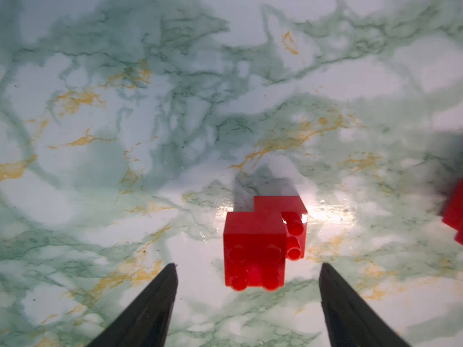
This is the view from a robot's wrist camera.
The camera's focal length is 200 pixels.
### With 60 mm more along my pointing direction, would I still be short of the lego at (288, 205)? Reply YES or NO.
NO

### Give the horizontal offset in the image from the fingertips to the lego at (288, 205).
In the left-right direction, the lego at (288, 205) is displaced from the claw by 25 mm to the right.

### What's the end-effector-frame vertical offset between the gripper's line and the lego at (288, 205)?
To line the gripper up with the lego at (288, 205) in its own frame, it must move 18 mm up.

